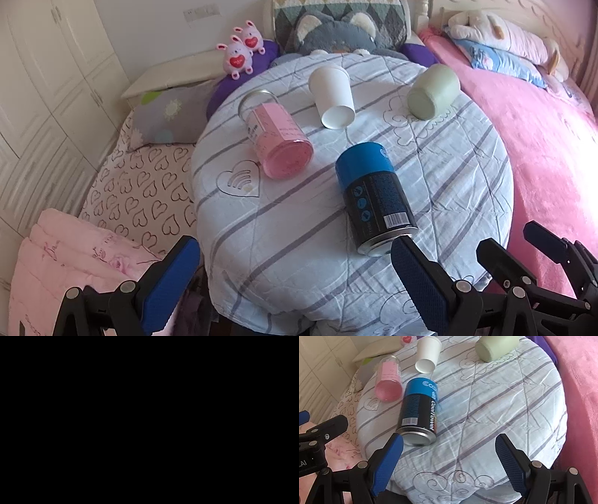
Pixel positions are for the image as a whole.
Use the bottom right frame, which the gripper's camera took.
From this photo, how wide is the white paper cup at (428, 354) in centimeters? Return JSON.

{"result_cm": 6.0}

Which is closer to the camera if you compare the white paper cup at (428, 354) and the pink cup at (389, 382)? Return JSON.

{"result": "pink cup"}

